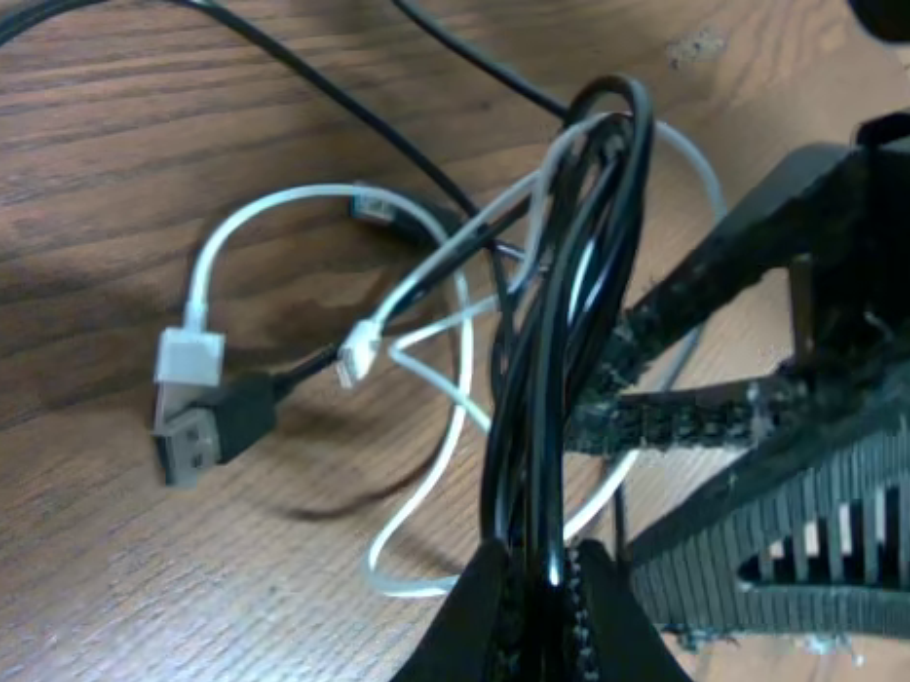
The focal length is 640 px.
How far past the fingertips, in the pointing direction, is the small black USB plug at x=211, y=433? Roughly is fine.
approximately 0.06 metres
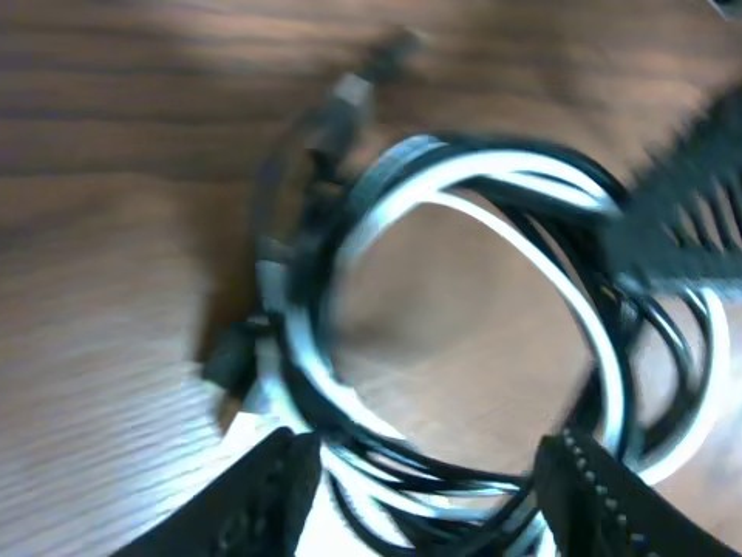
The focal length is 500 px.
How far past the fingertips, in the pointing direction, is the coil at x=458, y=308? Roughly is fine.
approximately 0.11 metres
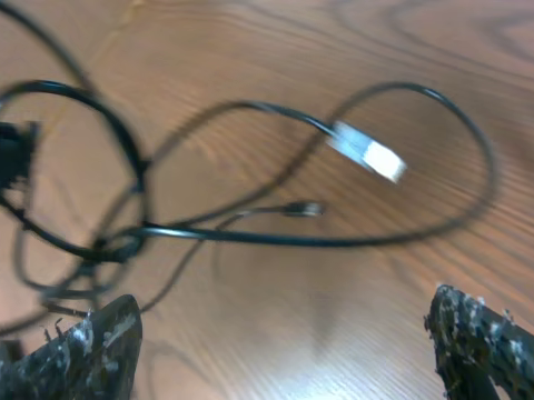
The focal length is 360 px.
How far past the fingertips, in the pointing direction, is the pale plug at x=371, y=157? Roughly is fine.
approximately 0.26 metres
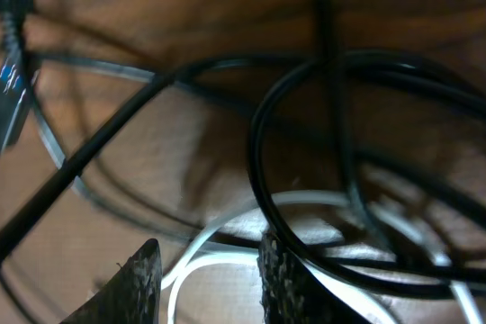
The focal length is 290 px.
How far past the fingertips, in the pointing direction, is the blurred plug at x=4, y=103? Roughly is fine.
approximately 0.04 metres
